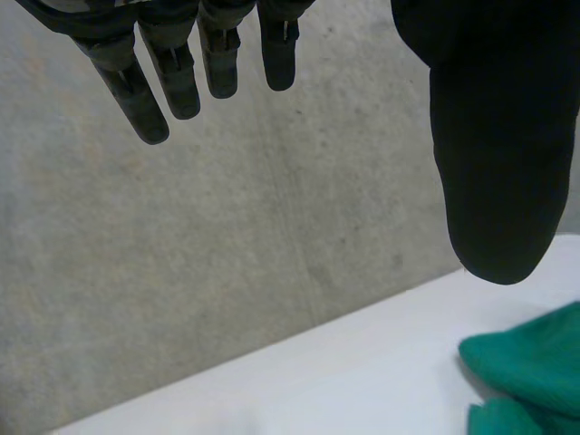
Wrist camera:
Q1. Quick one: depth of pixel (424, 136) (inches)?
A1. 31 in.

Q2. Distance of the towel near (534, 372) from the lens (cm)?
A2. 36 cm.

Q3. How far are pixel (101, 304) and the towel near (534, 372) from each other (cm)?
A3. 63 cm.

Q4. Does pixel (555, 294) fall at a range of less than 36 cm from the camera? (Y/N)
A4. N.

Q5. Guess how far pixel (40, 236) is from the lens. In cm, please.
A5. 59 cm.

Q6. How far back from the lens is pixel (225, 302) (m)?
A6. 0.68 m.

